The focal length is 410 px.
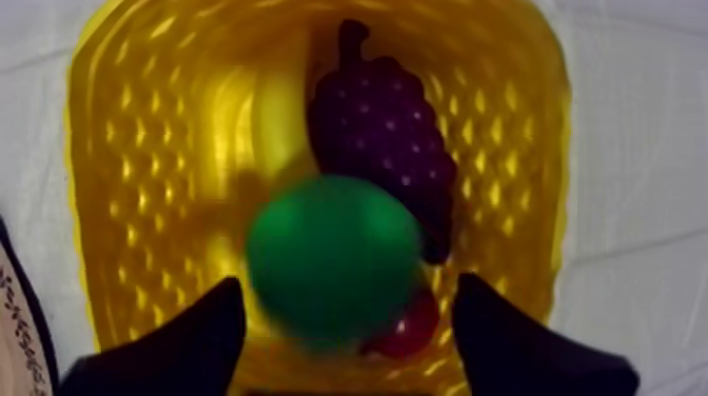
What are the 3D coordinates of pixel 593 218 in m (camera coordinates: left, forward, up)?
(-0.160, 0.256, -0.013)

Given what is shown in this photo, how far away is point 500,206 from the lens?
0.592 feet

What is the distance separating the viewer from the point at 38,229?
0.212m

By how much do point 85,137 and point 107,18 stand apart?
0.041 metres

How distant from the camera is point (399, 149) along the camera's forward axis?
0.612ft

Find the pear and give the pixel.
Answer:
(336, 258)

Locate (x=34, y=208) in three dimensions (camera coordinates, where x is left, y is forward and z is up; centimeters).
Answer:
(22.3, 21.0, -0.6)

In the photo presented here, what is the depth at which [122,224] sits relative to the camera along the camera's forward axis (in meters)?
0.139

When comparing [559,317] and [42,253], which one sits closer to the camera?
[42,253]

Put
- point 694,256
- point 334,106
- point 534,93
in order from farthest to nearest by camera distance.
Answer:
point 694,256 > point 334,106 > point 534,93

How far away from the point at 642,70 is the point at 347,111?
0.229 metres

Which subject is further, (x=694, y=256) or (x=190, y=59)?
(x=694, y=256)

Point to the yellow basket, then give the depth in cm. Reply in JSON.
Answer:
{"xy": [138, 158], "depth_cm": 14.8}

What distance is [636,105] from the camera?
24.7 centimetres

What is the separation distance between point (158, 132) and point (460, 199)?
14.6 centimetres

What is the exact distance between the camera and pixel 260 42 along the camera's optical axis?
181 millimetres

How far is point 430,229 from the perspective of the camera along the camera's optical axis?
0.648 ft

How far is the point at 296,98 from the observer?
0.189 meters

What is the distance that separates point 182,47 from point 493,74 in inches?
5.26
